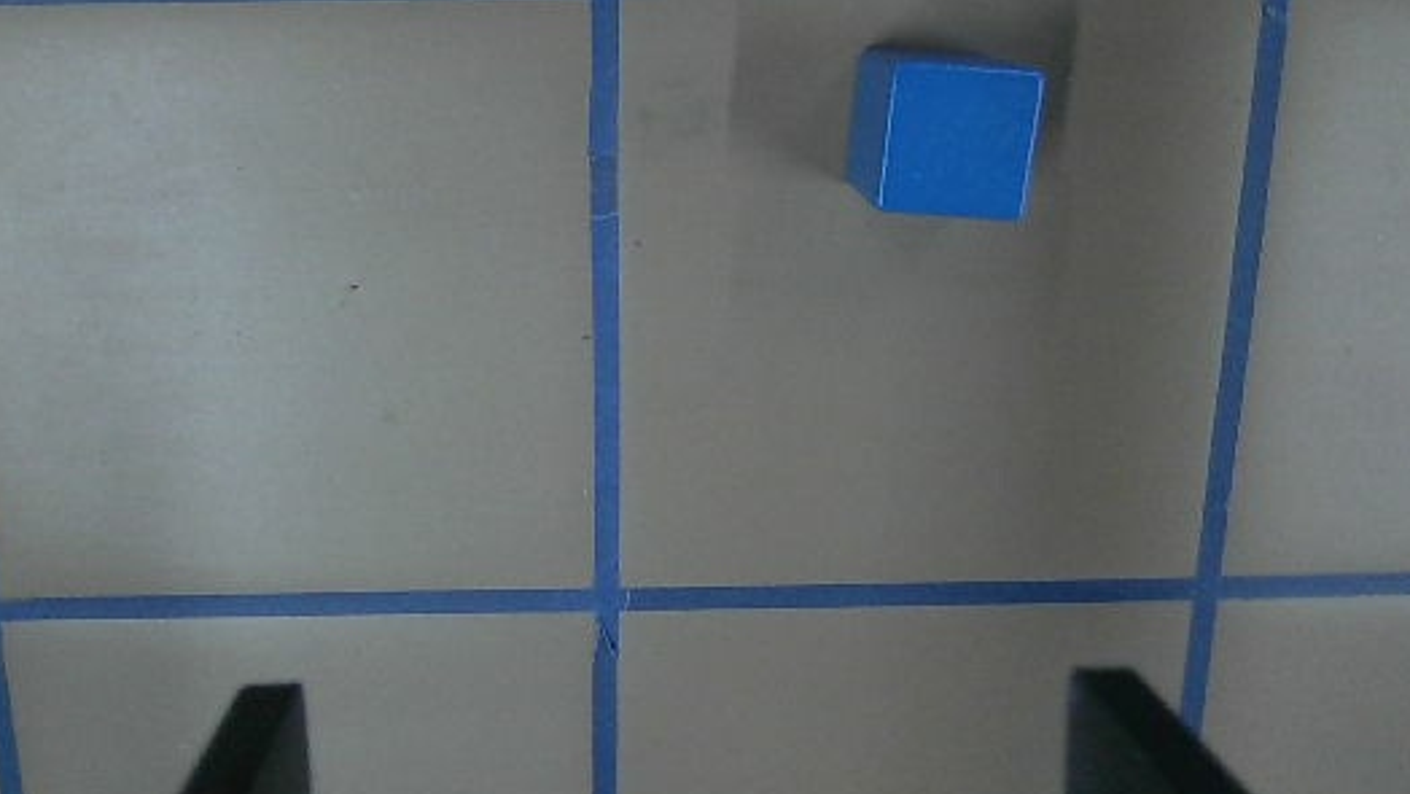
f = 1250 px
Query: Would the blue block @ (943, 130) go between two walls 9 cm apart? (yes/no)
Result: yes
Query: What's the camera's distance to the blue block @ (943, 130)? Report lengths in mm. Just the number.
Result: 403
